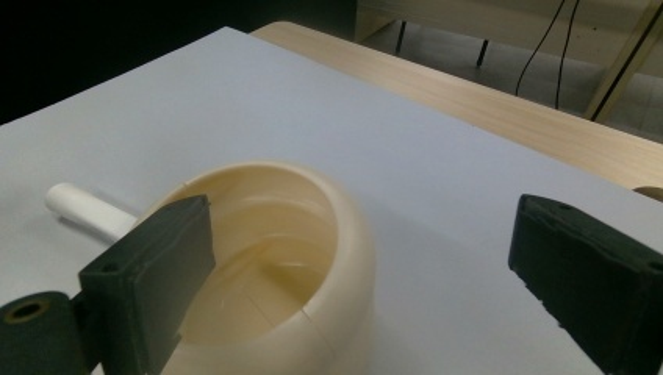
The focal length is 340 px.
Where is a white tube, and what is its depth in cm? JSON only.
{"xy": [72, 202], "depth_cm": 25.1}
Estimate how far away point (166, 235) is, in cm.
7.3
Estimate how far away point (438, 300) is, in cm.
20.3
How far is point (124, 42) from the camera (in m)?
0.644
